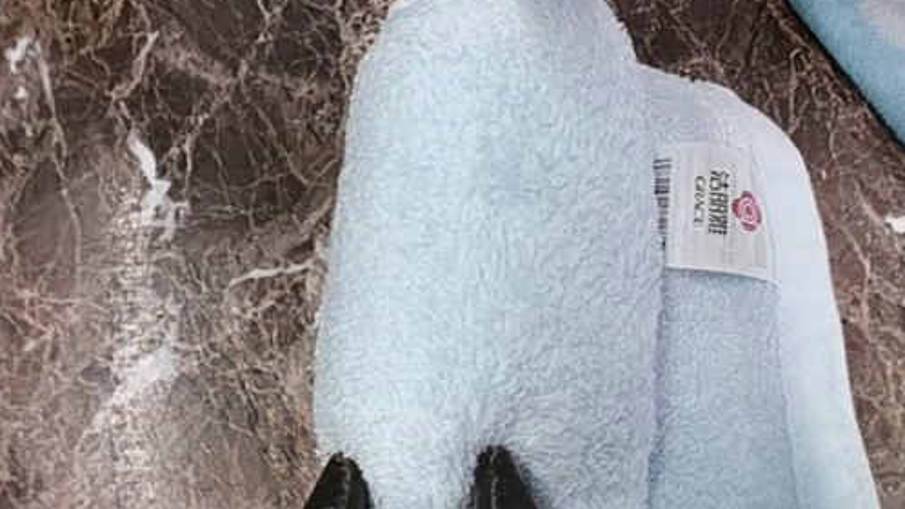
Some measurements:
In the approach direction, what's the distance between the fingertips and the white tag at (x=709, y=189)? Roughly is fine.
5 centimeters
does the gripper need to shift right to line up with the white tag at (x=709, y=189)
yes
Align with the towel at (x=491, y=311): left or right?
right
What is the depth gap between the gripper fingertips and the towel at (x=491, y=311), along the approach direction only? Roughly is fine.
1 centimeter
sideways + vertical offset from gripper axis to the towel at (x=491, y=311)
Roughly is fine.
1 centimeter to the right and 3 centimeters up
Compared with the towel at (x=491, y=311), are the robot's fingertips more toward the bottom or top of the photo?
bottom
